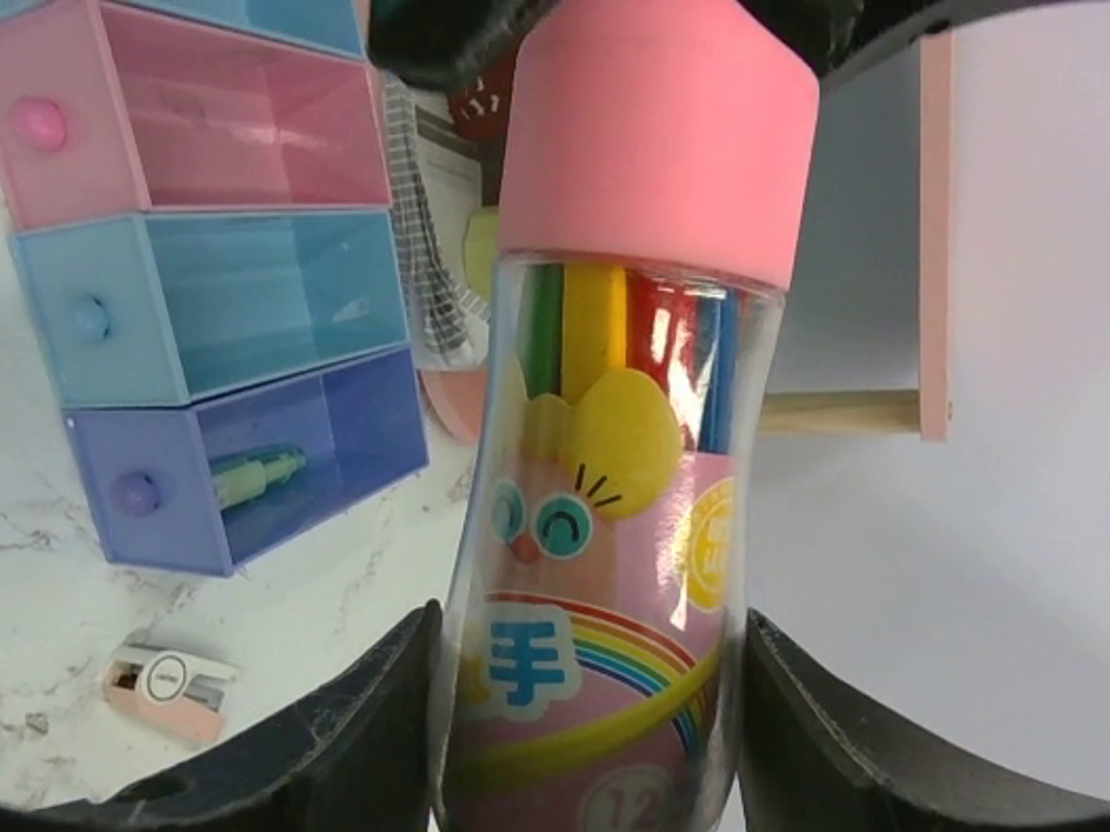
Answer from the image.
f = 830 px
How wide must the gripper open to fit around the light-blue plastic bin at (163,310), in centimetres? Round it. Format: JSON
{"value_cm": 9}
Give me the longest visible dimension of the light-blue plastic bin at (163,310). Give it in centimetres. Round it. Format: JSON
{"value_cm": 18}
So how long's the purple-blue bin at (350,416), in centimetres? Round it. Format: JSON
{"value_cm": 18}
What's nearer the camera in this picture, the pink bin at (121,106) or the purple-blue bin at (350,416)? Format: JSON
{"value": "pink bin"}
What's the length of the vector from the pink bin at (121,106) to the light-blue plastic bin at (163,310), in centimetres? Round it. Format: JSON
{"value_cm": 7}
